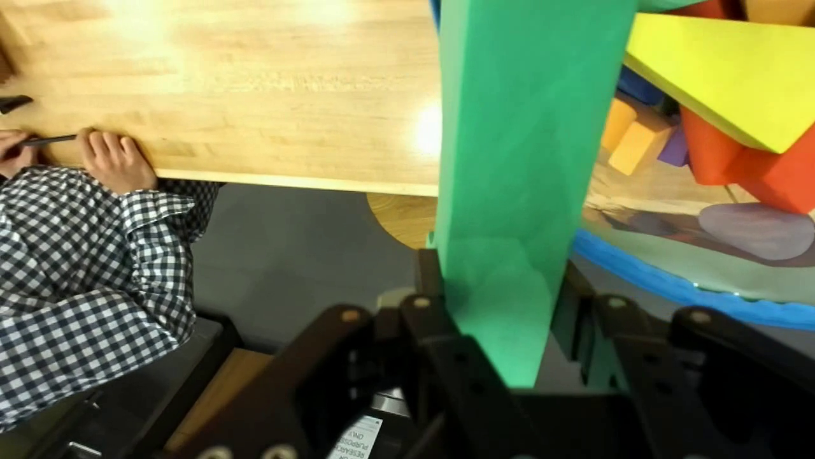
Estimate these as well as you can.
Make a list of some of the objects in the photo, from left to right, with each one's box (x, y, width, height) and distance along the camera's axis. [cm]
- orange block: [601, 97, 36, 55]; 34.3 cm
- orange block: [608, 94, 66, 81]; 32.6 cm
- blue block: [617, 66, 47, 40]; 34.6 cm
- yellow triangular block: [625, 13, 190, 140]; 25.7 cm
- purple block: [658, 125, 30, 42]; 34.3 cm
- orange block: [680, 106, 66, 80]; 30.7 cm
- orange block: [730, 124, 85, 90]; 26.8 cm

